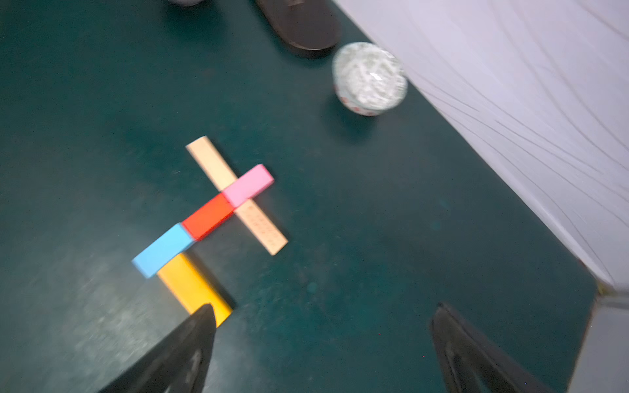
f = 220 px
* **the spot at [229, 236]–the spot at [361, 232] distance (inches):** 7.6
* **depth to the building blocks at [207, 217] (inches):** 11.3
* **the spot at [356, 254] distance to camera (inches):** 13.1
